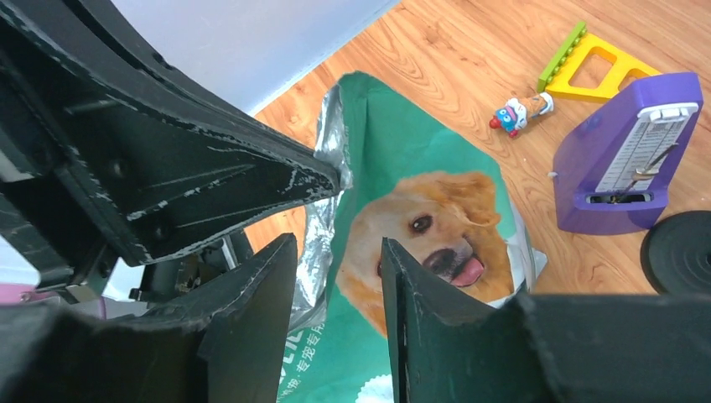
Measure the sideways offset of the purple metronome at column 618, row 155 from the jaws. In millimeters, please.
For the purple metronome at column 618, row 155: 233 millimeters right.

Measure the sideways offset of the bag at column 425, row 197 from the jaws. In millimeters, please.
For the bag at column 425, row 197: 46 millimeters right.

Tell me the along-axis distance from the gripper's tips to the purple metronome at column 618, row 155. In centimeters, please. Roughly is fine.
14 centimeters or so.

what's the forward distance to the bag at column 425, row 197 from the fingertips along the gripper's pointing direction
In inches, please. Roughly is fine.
About 2 inches, forward only.

